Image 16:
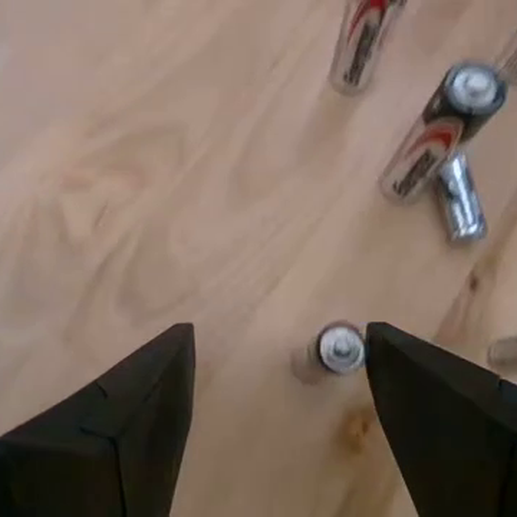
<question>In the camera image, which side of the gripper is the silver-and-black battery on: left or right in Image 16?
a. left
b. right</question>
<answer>b</answer>
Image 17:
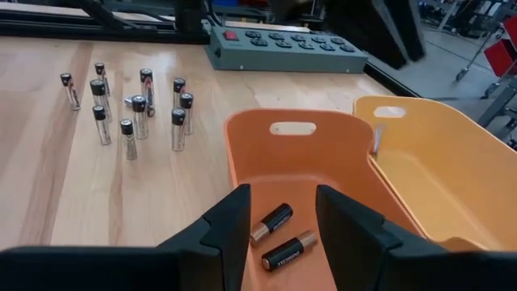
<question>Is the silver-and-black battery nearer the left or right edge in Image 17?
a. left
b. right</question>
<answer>a</answer>
